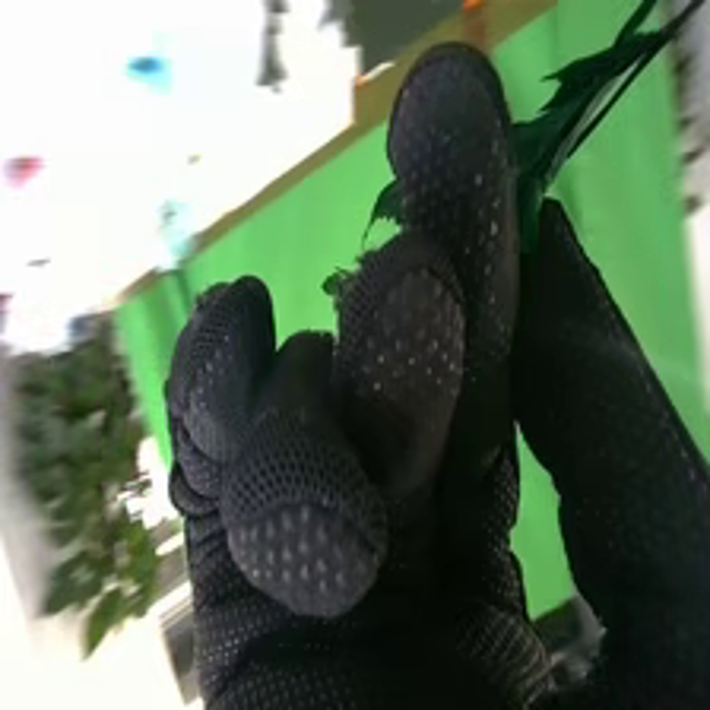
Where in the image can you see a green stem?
[572, 103]

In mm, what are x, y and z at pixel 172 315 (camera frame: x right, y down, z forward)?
(-685, -77, 1315)

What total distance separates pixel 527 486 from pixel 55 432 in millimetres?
2829

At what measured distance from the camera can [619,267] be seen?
124.4 centimetres

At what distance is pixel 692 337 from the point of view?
4.156 feet

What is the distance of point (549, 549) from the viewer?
4.461 ft

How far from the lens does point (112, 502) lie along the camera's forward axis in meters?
2.596

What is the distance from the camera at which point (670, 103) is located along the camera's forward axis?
122.8cm

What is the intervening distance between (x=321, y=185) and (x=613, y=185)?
3.347 ft

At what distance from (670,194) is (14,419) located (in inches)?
141.20

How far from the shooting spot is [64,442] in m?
2.353

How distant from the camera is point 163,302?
131.1cm

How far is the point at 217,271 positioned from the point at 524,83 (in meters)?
1.158

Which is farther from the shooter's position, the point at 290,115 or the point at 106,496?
the point at 106,496

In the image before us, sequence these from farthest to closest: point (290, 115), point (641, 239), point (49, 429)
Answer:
1. point (49, 429)
2. point (641, 239)
3. point (290, 115)

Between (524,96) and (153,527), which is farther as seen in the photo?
(153,527)

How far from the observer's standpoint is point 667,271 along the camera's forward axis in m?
1.252

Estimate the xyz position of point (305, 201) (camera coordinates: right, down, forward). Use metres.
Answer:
(-0.193, -0.311, 1.311)
